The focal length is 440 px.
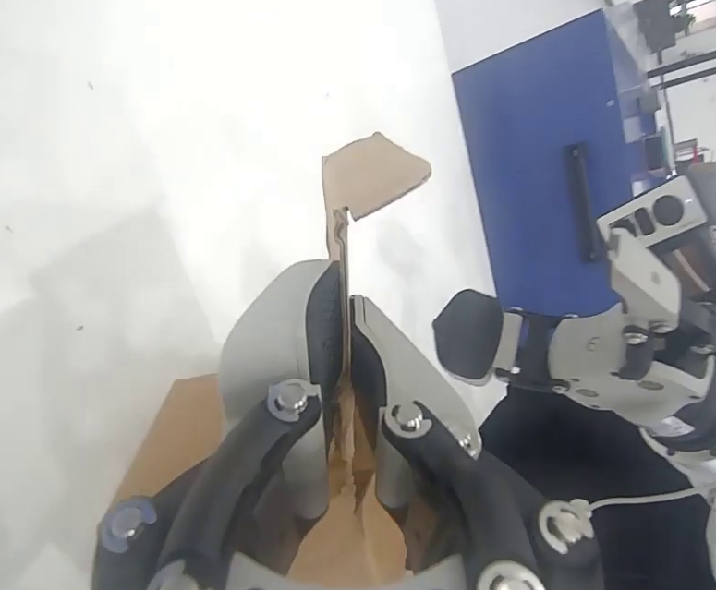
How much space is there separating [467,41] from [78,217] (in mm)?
2576

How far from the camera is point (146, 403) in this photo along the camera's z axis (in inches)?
8.03

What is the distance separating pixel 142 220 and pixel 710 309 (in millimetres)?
329

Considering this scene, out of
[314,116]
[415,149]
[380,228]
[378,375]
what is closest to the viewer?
[378,375]

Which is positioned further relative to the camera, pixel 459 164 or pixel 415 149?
pixel 459 164

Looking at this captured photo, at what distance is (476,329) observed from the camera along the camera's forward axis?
275 millimetres

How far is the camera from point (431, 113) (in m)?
0.457

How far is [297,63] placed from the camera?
308mm

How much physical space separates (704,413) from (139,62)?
348 mm

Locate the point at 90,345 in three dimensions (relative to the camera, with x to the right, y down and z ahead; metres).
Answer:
(-0.117, 0.022, 0.188)

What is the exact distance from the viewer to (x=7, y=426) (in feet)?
0.529

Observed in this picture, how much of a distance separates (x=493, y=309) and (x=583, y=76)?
369mm

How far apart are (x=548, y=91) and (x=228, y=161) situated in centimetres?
41.8

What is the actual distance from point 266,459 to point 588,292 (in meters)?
0.534

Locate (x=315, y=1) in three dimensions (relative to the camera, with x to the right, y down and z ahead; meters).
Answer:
(-0.032, -0.220, 0.330)

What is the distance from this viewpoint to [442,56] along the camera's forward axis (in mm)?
488

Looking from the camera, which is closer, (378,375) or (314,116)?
(378,375)

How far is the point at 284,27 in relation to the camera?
30.2 cm

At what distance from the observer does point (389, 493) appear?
0.091 meters

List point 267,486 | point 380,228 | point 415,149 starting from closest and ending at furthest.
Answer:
point 267,486 → point 380,228 → point 415,149

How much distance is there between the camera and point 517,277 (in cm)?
55.0

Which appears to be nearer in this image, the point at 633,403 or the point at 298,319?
the point at 298,319

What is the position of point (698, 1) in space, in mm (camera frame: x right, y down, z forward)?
(4144, -3573, 5188)
